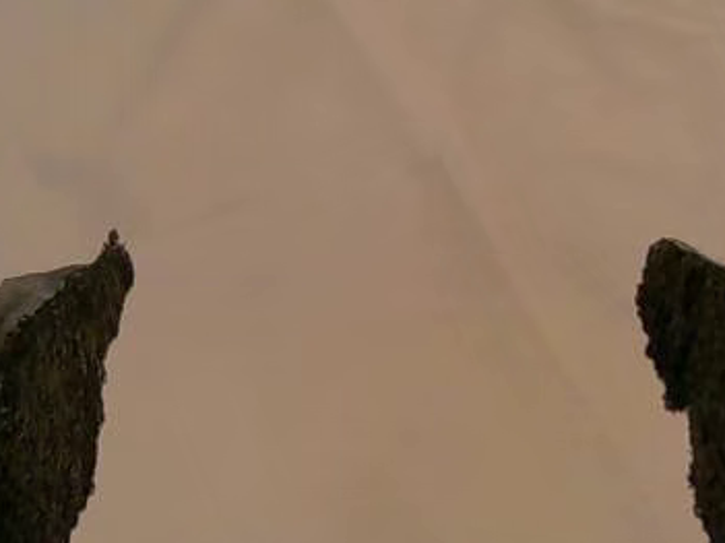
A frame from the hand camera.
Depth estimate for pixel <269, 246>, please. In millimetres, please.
434 mm
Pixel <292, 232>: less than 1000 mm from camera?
Yes
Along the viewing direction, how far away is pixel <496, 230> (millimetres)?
437 mm
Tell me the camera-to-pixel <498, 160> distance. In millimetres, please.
459 mm
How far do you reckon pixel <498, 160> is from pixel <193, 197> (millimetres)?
167 mm
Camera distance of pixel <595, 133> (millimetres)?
467 mm
